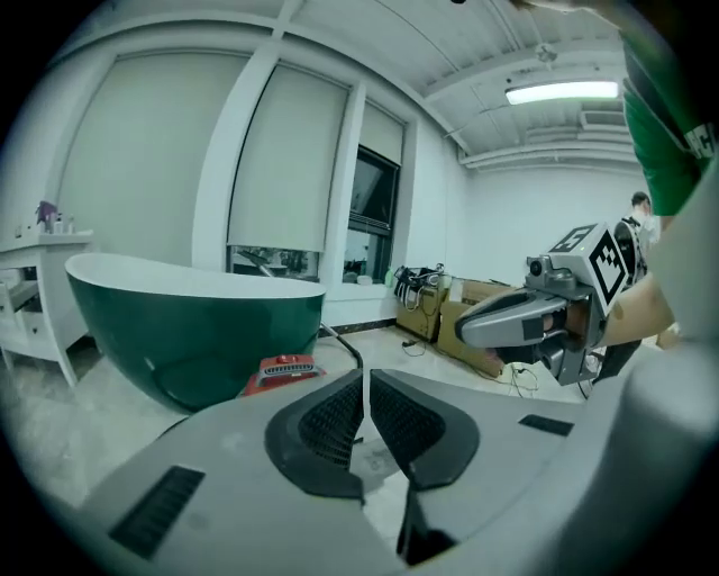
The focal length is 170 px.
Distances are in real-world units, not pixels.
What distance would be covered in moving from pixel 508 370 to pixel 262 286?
6.393ft

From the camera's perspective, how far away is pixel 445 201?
2.014 meters

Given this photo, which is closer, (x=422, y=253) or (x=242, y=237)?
(x=242, y=237)

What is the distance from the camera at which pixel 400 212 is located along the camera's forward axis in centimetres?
181.4

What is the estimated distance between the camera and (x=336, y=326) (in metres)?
1.472

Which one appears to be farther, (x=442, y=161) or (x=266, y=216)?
(x=442, y=161)

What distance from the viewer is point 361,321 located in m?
1.621

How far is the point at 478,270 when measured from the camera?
234.1 cm

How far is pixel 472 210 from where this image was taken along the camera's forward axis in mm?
2327

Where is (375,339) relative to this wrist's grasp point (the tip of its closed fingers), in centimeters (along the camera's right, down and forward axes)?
(11.2, 40.7, 139.8)

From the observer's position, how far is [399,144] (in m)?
1.658

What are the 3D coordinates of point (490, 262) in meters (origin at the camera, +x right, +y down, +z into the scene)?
(1.913, -0.389, 2.186)

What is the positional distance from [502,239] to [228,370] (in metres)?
3.137

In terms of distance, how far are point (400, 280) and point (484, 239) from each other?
1.749 metres

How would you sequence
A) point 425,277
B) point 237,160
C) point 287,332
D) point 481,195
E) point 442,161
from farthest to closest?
point 481,195
point 442,161
point 425,277
point 237,160
point 287,332

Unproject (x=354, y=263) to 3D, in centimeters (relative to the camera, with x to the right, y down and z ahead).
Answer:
(-8.9, -27.3, 185.1)

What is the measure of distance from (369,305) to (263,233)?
3.653 ft

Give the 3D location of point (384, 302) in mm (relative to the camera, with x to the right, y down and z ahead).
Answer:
(230, 139, 1741)

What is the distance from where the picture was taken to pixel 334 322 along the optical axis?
57.33 inches

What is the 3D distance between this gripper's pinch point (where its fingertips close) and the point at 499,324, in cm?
11.5

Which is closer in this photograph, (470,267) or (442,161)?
(442,161)

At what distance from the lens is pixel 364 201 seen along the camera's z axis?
1.687m

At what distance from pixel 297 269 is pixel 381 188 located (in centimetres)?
128.9

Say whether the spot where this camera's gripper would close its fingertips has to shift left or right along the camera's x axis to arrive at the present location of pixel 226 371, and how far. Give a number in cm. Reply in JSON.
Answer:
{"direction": "left", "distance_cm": 51.8}

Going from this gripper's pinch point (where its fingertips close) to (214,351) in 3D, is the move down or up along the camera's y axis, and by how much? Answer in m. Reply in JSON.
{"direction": "down", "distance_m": 0.161}

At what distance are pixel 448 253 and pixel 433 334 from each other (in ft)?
4.436

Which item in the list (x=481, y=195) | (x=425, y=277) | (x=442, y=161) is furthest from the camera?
(x=481, y=195)
